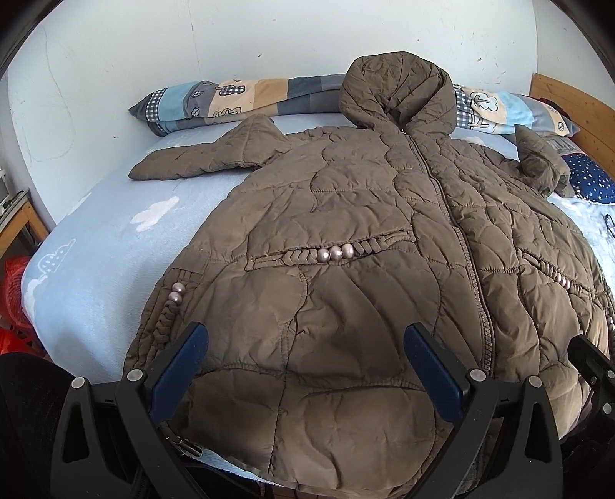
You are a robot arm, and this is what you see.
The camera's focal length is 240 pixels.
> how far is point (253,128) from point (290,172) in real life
153 mm
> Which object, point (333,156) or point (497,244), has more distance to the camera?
Point (333,156)
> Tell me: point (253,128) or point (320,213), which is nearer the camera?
Point (320,213)
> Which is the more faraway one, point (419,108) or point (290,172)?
Point (419,108)
